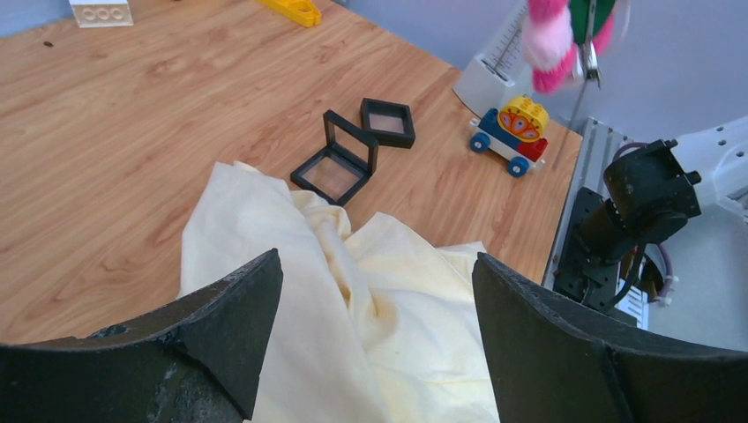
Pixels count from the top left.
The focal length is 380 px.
Would rotating the camera to the left push the toy car further from the centre of view? -> Yes.
Gripper's leading side when heading for the toy car, camera view: right or left? -> Right.
